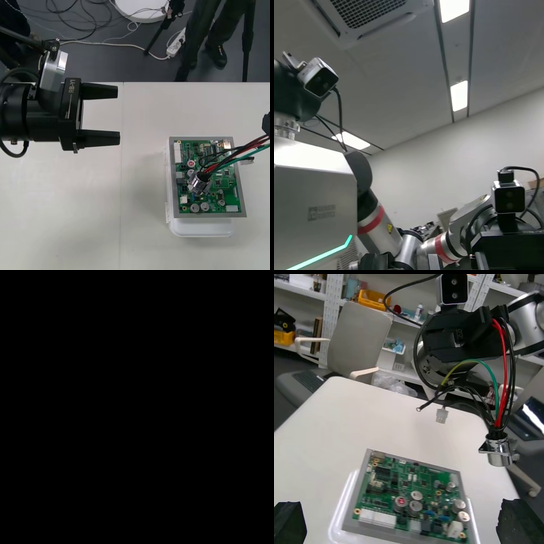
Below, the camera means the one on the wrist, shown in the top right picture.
Query: Find the depth of the point at (x=396, y=151). Give it in centimetres.
Result: 561
Query: i need the depth for the point at (x=450, y=191)
Give it in centimetres.
Result: 491
Query: From where this photo was taken, how far away is the point at (x=357, y=137) in centimetres?
Result: 446
Query: Okay, the point at (x=455, y=102) versus the point at (x=341, y=80): which one's closer to the camera?
Result: point at (x=341, y=80)
Query: what is distance of the point at (x=403, y=83) to the camera
Give it in centimetres.
Result: 330
Query: Camera distance of the point at (x=507, y=160) in centimetres?
Result: 485
